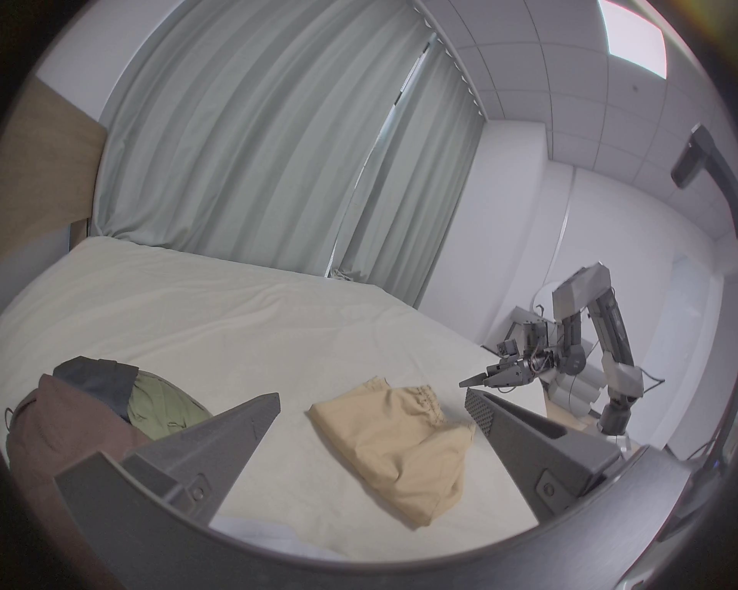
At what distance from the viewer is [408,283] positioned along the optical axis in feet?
6.75

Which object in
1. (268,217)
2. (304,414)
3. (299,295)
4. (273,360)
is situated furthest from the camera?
(268,217)

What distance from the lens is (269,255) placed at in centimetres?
111.7

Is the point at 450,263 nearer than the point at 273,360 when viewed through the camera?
No

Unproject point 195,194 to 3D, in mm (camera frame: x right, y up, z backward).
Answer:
(-814, 474, -689)

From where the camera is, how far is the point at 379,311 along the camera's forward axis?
1.10m

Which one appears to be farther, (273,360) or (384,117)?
(384,117)

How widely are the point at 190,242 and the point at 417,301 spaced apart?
2.24 meters

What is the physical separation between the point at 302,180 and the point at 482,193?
6.643 feet

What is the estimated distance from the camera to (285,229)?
43.50 inches

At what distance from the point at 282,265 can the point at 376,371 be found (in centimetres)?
97.4

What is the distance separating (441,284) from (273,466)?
2.32 m

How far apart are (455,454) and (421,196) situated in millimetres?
1948

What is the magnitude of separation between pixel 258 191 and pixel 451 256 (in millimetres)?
2025

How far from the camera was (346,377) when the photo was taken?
44.5 cm

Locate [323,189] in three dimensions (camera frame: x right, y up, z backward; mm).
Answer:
(-281, 658, -1133)

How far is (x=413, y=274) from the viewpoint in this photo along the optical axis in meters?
2.10

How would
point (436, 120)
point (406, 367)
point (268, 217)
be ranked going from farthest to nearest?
point (436, 120), point (268, 217), point (406, 367)

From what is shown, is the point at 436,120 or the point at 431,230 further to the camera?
the point at 431,230

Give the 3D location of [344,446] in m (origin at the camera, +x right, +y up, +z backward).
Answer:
(-0.035, -0.220, -0.247)

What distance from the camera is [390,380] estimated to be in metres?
0.49

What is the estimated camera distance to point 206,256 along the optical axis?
2.740 feet

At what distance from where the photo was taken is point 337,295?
1.08 meters
